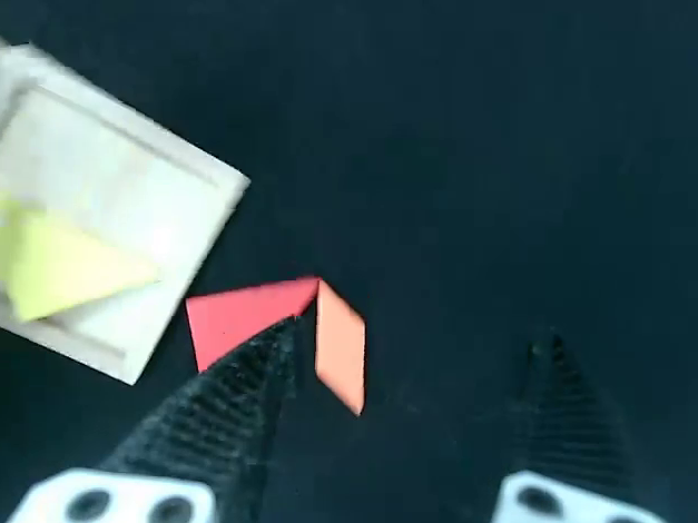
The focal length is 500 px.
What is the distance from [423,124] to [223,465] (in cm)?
22.3

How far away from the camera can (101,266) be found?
0.250 meters

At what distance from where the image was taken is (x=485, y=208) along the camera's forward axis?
0.924 ft

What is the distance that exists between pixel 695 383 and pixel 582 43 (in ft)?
0.718

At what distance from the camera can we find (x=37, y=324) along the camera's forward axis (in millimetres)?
247

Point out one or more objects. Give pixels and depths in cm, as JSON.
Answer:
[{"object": "red triangle", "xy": [245, 314], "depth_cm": 26.2}]

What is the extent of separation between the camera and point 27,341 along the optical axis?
0.249m

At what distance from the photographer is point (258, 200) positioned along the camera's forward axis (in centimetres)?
26.0

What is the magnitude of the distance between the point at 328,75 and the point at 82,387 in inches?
7.97

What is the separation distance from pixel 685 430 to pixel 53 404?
0.369 metres

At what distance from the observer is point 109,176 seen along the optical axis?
246 millimetres

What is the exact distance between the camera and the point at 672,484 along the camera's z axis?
12.85 inches

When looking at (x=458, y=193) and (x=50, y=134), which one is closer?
(x=50, y=134)

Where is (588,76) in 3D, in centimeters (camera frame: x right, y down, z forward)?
(13.4, -10.4, 28.4)

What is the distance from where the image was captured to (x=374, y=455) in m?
0.288

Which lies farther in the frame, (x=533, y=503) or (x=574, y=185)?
(x=574, y=185)

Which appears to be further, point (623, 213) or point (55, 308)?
point (623, 213)

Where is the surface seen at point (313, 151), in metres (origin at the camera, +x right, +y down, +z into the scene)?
(-0.019, -0.057, 0.262)
